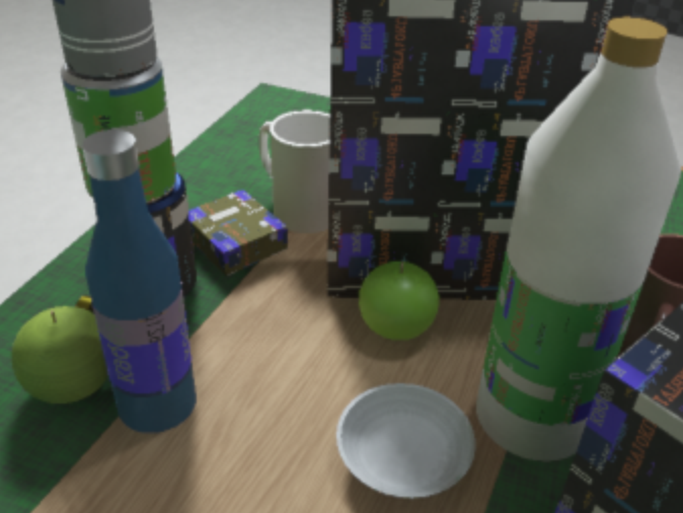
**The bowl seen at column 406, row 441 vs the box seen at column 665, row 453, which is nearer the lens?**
The box is nearer the lens.

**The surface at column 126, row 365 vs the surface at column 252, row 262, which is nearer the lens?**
The surface at column 126, row 365 is nearer the lens.

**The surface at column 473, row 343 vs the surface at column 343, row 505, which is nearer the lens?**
The surface at column 343, row 505 is nearer the lens.

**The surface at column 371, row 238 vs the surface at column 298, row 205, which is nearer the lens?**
The surface at column 371, row 238 is nearer the lens.

